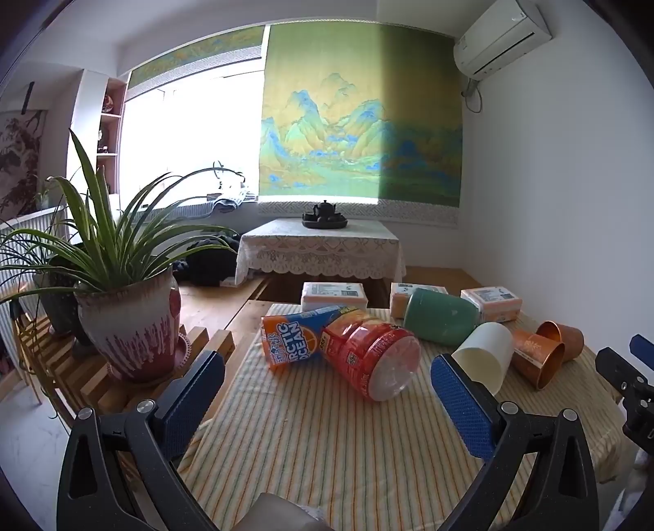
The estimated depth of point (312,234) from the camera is 1.10 m.
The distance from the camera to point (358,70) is 1.31 m.
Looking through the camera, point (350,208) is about 1.68 m away.
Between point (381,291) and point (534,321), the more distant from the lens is point (381,291).
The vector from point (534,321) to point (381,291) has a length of 0.84 m.
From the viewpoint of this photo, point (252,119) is 2.00 m away.
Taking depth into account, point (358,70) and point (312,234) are 1.32 m apart.
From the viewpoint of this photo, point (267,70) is 1.33 m away.
